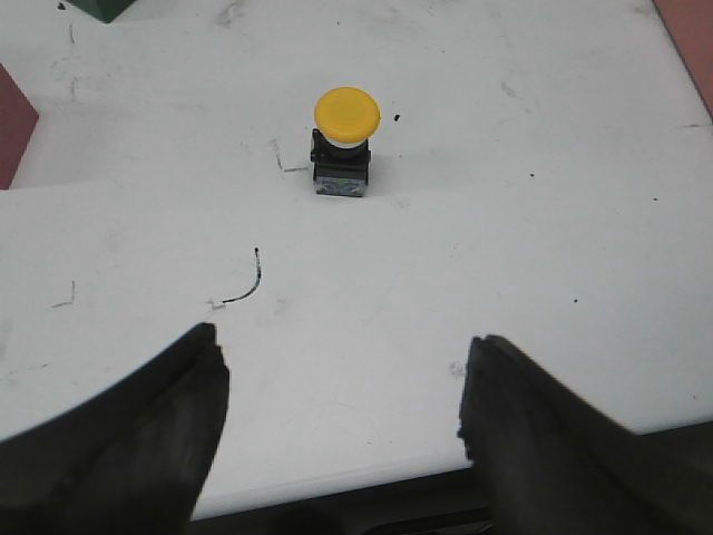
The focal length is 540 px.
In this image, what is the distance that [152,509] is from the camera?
83mm

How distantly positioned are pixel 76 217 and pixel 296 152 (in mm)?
148

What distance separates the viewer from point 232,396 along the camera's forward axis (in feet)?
1.027

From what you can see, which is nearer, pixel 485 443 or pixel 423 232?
pixel 485 443

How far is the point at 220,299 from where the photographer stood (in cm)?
33.5

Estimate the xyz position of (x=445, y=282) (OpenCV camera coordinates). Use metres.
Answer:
(0.057, 0.026, 0.353)

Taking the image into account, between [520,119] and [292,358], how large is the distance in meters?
0.245

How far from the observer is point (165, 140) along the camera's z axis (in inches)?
14.90

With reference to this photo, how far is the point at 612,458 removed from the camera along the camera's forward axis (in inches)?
2.78

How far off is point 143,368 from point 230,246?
0.853 ft

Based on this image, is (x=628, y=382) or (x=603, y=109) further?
(x=603, y=109)

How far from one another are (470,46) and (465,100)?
5.5 cm

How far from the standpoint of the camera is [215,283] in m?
0.339

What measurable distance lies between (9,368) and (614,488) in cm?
33.4

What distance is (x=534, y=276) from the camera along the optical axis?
1.180 feet

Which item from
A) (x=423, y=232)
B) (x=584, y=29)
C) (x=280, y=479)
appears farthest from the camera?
(x=584, y=29)

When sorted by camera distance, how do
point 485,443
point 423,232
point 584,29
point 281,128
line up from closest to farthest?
1. point 485,443
2. point 423,232
3. point 281,128
4. point 584,29

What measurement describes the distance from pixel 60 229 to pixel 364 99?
206mm

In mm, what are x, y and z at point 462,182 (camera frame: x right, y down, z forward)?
(74, -43, 386)

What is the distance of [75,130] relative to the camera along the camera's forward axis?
37.6 centimetres

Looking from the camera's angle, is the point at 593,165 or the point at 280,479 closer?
the point at 280,479

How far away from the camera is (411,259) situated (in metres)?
0.357

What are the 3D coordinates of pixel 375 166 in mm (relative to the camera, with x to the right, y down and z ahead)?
(13, -54, 385)
